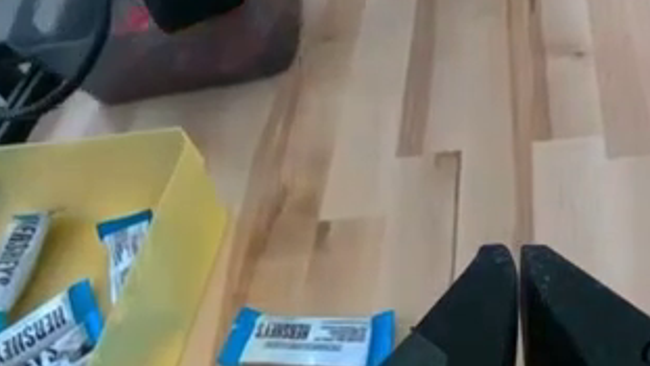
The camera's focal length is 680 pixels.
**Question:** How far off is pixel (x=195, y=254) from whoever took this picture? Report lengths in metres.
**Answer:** 0.41

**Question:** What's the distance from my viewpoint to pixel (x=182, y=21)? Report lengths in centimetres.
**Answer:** 45

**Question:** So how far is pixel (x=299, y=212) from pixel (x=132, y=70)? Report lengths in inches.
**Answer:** 8

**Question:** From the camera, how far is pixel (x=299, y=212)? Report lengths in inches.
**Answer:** 17

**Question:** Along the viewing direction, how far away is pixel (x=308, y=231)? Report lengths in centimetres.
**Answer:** 42

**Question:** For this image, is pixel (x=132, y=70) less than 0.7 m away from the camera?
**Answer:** yes

